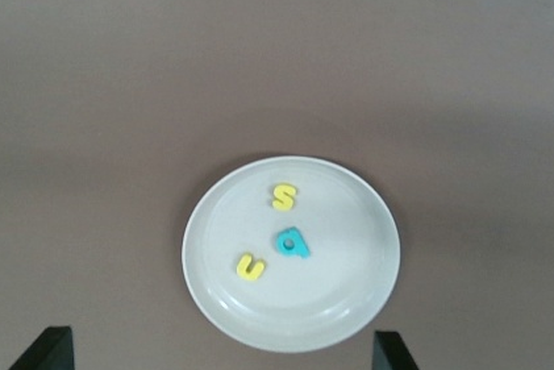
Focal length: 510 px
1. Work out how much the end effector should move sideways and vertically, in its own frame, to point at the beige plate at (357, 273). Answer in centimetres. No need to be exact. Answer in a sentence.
To line the gripper up with the beige plate at (357, 273) in its own frame, it should move 11cm to the right and 9cm down.
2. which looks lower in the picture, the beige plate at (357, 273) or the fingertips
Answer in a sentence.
In the picture, the fingertips appear lower than the beige plate at (357, 273).
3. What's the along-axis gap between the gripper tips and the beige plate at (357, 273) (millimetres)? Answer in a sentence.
Along the tool axis, the beige plate at (357, 273) sits beyond the tool tip by 313mm.
